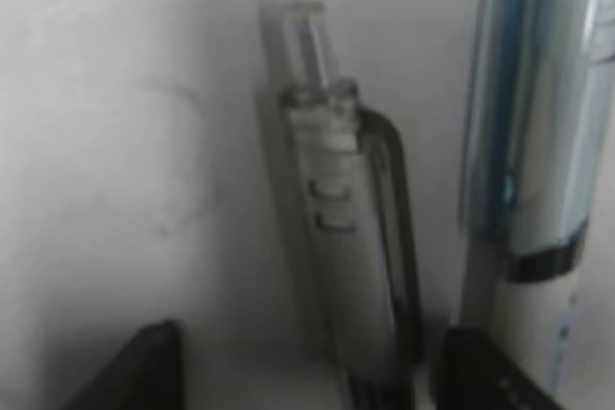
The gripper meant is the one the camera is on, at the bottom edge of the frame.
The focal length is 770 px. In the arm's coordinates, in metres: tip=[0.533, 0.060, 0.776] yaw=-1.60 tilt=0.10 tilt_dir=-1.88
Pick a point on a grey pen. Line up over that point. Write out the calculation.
Grey pen: pixel (361, 256)
Spot straight below the gripper: (302, 378)
Error right in the image ≈ 0.007 m
Error up in the image ≈ 0.026 m
Image right, in the arm's axes = (cos(yaw), sin(yaw)) = (cos(-1.60), sin(-1.60)) = (-0.029, -1.000)
Image up, in the arm's axes = (-sin(yaw), cos(yaw)) = (1.000, -0.029)
Move = error right * image right + error up * image up = 0.007 * (-0.029, -1.000) + 0.026 * (1.000, -0.029) = (0.026, -0.008) m
Target = tip + move = (0.533, 0.060) + (0.026, -0.008) = (0.559, 0.052) m
Length of the move = sqrt(0.026^2 + (-0.008)^2) = 0.027 m
Already lined up (within 0.02 m)? 0.027 >= 0.02, so no
